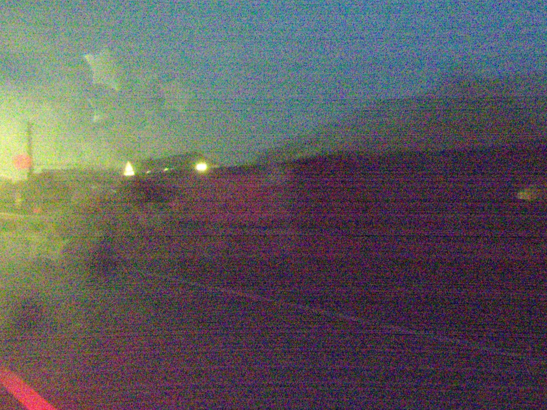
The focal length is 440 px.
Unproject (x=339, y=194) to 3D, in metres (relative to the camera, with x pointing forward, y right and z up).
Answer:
(8.10, 1.25, 0.18)

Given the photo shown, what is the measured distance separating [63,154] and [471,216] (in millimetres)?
18205

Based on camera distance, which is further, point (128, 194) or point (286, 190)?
point (128, 194)

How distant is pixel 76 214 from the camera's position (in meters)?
17.2

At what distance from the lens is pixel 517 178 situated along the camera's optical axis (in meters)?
5.89

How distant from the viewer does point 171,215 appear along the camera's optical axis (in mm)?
12295

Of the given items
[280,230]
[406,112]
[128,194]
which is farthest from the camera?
[406,112]

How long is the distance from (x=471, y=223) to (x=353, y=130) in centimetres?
394

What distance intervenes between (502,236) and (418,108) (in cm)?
3037

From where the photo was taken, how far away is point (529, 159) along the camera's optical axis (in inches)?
226

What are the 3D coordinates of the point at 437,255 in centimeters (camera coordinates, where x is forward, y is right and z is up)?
(558, 215, -64)

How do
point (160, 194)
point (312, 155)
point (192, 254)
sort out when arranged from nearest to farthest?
point (312, 155)
point (192, 254)
point (160, 194)

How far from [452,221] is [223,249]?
16.9 feet

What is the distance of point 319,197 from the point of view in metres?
8.47

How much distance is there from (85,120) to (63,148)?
18.0m

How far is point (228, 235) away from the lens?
8.84 meters

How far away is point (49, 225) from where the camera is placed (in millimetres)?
16355

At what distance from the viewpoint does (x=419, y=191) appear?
6.96 m

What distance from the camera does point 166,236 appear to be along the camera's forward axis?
10459 millimetres

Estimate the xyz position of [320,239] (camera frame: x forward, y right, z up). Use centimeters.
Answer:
(703, 77, -54)

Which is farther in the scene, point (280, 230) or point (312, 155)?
point (280, 230)

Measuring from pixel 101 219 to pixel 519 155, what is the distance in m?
13.6

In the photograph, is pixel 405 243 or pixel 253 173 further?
pixel 253 173
